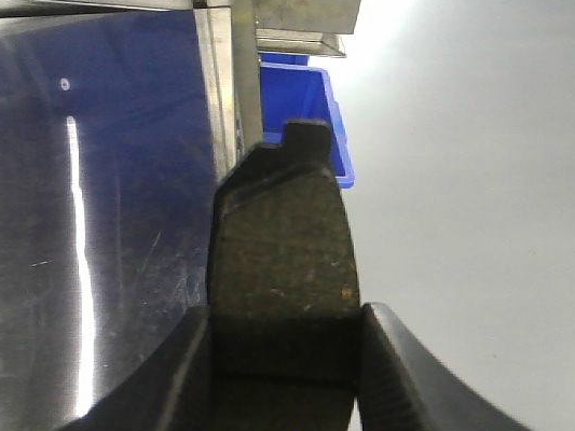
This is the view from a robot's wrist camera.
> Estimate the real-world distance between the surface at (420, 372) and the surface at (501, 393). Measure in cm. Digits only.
105.1
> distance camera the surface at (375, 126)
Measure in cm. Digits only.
150.5
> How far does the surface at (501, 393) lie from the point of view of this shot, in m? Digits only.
1.017
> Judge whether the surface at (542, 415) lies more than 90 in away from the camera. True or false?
False.
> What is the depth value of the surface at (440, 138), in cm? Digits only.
149.1
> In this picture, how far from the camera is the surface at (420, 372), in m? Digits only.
0.089
